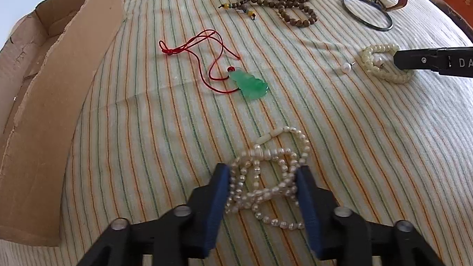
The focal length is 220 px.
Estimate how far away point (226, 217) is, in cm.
10.5
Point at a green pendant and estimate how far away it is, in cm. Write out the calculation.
Location: (253, 87)
Endpoints: (230, 77), (265, 94)
Span in the image = sqrt((265 - 230)^2 + (94 - 77)^2) = 39 px
Physical span: about 2.8 cm
Distance = focal length * physical span / span in the image = 220 * 2.8 / 39 = 15.8 cm
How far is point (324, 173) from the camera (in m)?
0.120
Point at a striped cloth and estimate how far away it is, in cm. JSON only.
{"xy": [411, 152], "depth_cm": 12.8}
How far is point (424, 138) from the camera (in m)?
0.133
